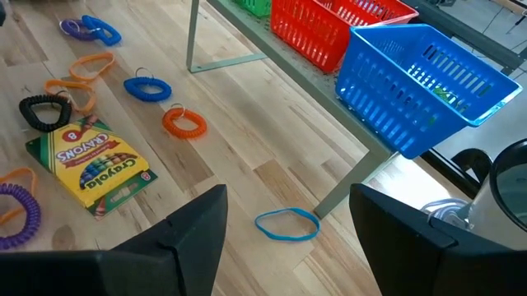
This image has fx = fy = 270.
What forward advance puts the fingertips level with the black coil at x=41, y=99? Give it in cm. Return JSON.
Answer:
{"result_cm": 21.6}
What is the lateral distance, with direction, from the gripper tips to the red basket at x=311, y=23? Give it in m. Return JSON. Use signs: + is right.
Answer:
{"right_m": 0.031}
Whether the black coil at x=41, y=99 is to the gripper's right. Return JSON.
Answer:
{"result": false}
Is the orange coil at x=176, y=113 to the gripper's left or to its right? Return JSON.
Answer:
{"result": "left"}
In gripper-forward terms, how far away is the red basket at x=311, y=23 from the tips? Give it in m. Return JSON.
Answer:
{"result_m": 0.185}
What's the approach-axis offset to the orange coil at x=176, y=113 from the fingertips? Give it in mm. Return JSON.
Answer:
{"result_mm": 258}
